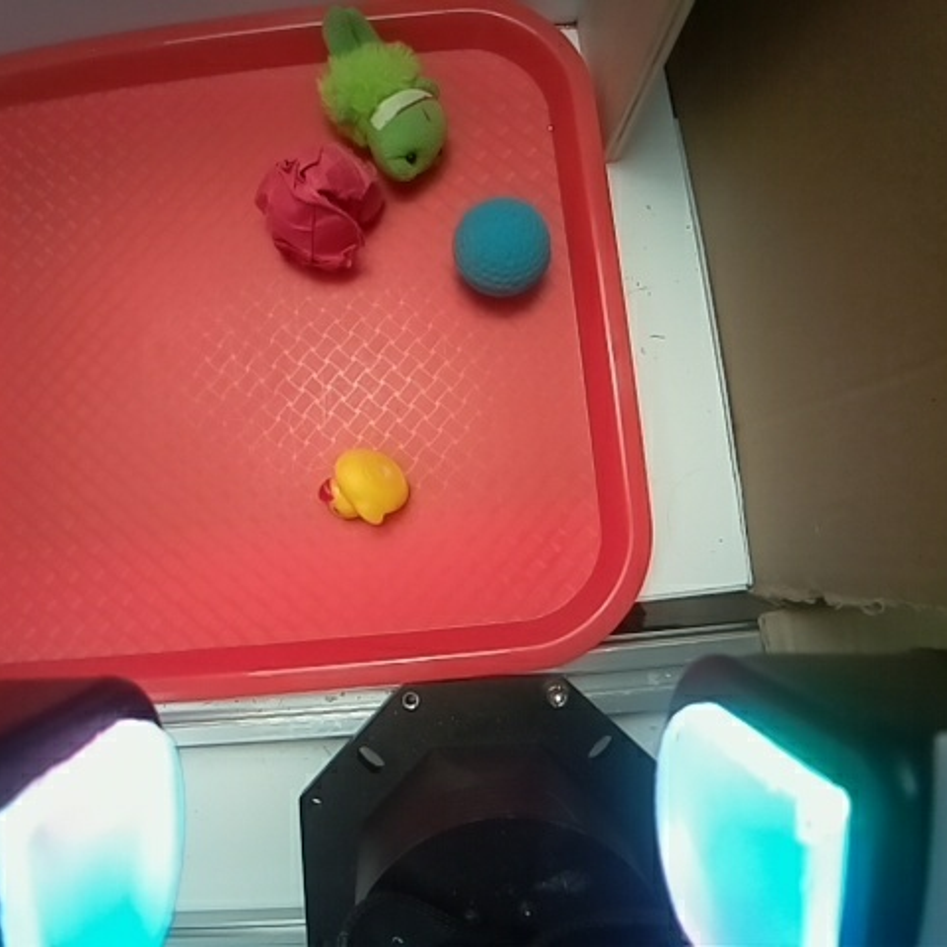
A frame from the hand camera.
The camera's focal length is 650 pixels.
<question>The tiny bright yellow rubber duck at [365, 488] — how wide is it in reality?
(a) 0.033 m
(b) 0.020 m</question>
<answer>(a) 0.033 m</answer>
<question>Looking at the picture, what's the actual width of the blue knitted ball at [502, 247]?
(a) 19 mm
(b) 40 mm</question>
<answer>(b) 40 mm</answer>
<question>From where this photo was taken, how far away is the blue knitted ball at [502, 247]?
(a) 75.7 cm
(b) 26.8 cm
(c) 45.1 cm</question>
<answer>(b) 26.8 cm</answer>
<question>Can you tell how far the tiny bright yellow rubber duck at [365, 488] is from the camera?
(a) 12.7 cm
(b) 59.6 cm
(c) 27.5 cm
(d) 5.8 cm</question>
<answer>(c) 27.5 cm</answer>
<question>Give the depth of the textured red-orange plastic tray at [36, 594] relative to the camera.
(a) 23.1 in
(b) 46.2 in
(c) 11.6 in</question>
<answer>(c) 11.6 in</answer>
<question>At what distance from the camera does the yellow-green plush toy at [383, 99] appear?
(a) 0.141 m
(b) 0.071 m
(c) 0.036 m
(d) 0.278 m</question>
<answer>(d) 0.278 m</answer>
